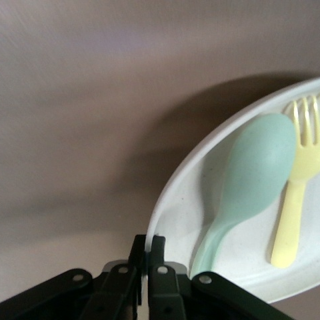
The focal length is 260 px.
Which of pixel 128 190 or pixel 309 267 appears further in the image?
pixel 309 267

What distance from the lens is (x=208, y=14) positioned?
12.2 cm

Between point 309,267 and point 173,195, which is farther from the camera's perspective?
point 309,267

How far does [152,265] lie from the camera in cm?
12.4

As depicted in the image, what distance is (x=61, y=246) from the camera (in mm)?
199

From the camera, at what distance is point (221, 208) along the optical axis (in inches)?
7.14

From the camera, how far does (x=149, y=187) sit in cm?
17.5

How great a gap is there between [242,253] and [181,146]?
11.9 centimetres

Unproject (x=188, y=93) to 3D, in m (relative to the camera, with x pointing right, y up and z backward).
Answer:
(0.016, 0.037, -0.143)

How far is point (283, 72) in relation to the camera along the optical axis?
0.14 m

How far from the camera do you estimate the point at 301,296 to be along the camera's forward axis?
276 millimetres

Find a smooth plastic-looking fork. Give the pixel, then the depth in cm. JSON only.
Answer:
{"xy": [300, 187], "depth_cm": 18.3}

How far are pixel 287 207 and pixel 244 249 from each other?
0.171 feet

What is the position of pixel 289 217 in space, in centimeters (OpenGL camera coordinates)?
(10.1, -4.5, -19.9)

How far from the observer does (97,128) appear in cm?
14.9

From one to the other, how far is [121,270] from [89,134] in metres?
0.08

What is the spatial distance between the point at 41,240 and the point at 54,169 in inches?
2.67

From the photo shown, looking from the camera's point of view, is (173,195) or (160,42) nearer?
(160,42)
